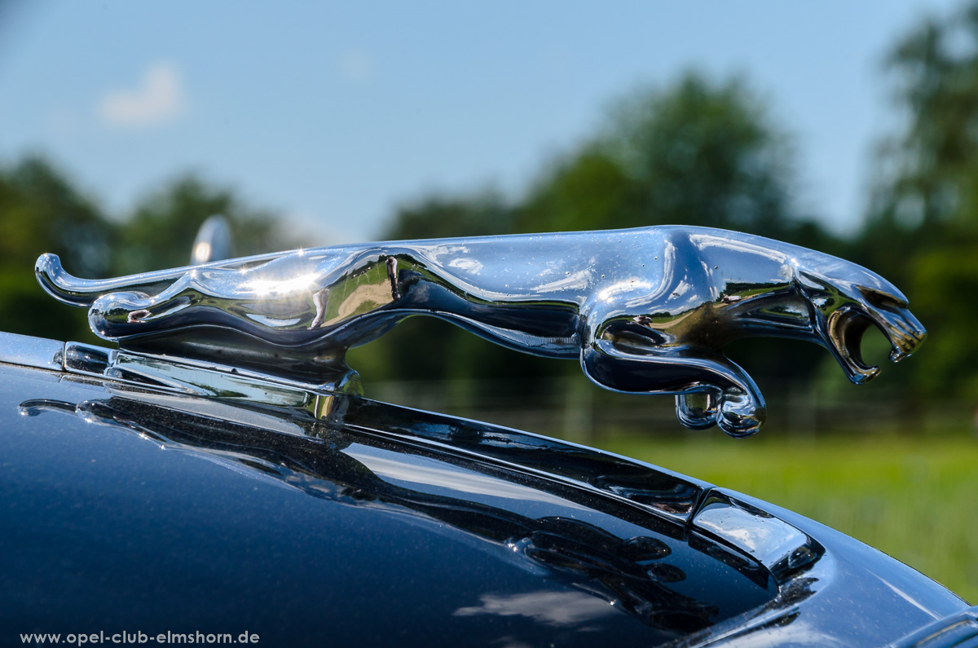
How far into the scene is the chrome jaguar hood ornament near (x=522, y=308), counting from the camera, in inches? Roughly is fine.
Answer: Approximately 11 inches.
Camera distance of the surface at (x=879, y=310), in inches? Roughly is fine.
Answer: 11 inches.
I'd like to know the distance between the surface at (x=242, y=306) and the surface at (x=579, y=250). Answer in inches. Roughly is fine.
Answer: ~3 inches
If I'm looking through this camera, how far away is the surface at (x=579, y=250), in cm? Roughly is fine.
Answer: Roughly 29 centimetres from the viewpoint.
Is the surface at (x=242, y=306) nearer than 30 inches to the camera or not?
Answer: yes
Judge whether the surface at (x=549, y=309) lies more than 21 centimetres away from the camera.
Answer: yes
